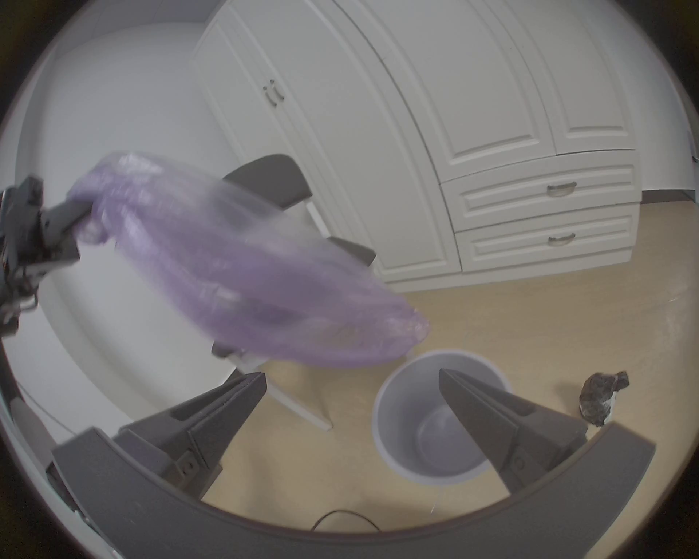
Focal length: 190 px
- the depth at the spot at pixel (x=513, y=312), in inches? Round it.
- 20 inches
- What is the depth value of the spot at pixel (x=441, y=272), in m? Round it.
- 0.75 meters
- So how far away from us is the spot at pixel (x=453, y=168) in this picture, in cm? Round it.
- 49 centimeters
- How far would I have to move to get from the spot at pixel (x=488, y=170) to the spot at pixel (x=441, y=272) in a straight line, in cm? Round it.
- 43 centimeters
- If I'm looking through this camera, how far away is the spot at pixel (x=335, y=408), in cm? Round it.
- 56 centimeters
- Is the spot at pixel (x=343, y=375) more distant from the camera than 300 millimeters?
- Yes
